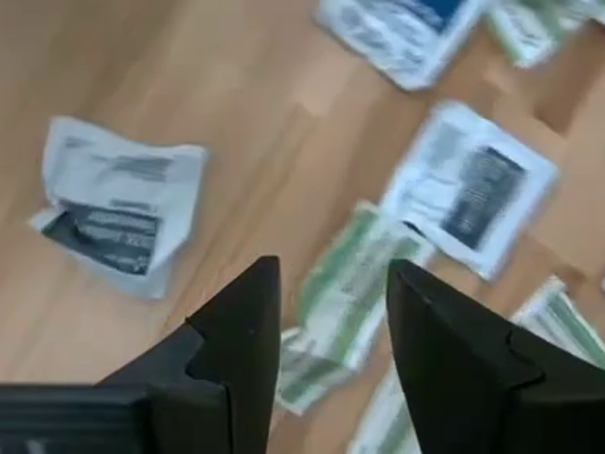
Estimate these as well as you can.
(1) From where this photo was taken, how far away is the small white packet at (471, 185)?
Solution: 192 mm
(2) Determine whether the gripper is lined up with the small white packet at (471, 185) to a tolerance of 28 mm.
Solution: nope
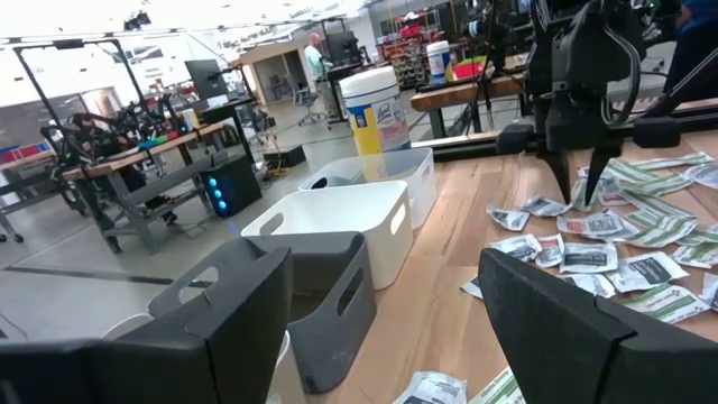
(3) From where this photo was taken, how far away is the green-and-white packet at (669, 303)?
Solution: 291 mm
